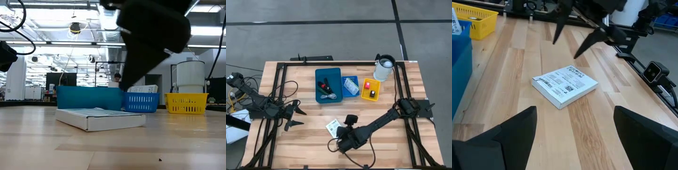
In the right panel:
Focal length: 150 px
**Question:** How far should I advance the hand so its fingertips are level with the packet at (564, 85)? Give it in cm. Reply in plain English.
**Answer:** The packet at (564, 85) lies ahead of the gripper tips, along the gripper axis, by 21.4 cm.

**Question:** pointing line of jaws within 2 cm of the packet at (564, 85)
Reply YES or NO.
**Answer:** NO

